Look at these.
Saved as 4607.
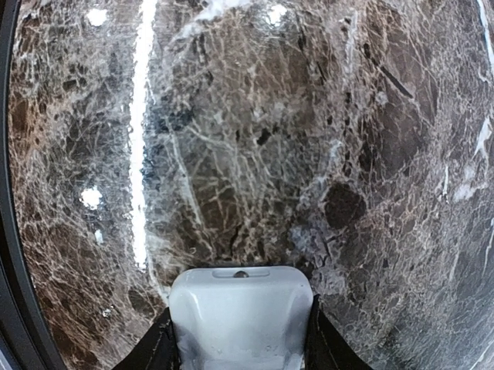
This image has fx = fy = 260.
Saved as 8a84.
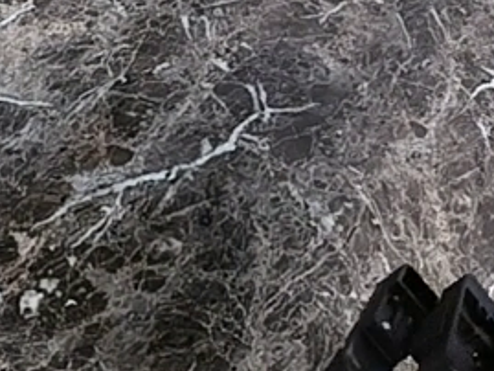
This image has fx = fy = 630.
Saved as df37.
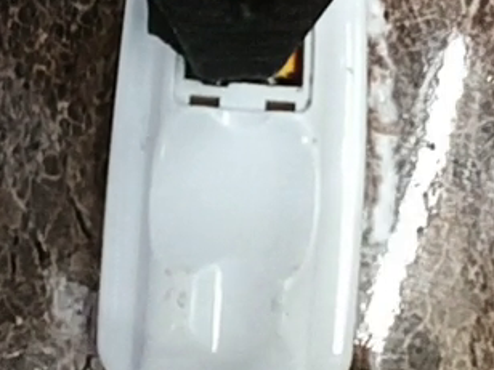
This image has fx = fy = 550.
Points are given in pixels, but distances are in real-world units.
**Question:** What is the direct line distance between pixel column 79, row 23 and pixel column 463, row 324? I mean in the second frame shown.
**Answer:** Roughly 33.5 centimeters

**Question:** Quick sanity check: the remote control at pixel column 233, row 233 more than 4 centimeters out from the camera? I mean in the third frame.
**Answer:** Yes

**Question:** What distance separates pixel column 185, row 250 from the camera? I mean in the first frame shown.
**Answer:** Roughly 8.8 centimeters

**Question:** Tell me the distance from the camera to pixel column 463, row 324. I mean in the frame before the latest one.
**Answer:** Roughly 21.4 centimeters

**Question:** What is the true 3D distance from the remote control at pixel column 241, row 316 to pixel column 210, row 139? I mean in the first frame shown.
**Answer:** Roughly 5.7 centimeters

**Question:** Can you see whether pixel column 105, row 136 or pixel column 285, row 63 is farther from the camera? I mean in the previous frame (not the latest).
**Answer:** Pixel column 285, row 63

